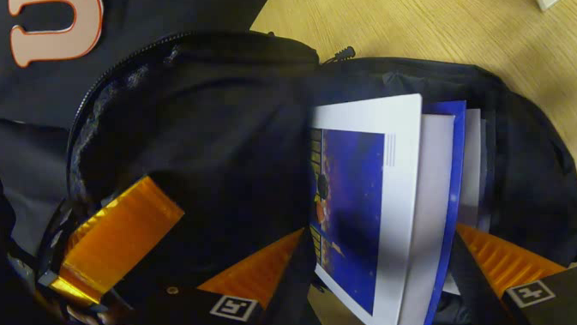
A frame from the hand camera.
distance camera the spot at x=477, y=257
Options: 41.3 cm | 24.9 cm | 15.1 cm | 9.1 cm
9.1 cm
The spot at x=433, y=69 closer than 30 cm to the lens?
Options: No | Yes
Yes
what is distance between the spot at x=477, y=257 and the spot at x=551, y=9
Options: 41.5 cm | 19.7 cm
19.7 cm
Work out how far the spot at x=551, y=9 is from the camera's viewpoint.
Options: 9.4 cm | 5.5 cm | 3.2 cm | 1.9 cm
9.4 cm
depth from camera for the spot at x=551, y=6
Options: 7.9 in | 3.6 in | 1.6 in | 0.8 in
3.6 in
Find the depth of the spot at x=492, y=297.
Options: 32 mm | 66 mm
66 mm
